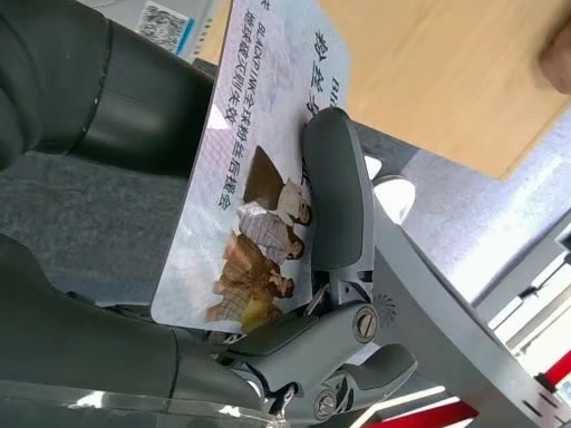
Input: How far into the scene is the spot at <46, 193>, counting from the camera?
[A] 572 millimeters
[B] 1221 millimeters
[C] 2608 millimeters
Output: B
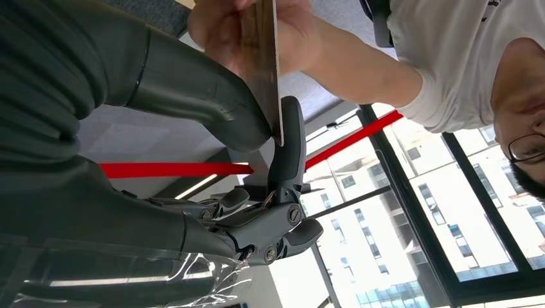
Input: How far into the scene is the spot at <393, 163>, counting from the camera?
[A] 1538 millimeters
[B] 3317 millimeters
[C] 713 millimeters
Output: B
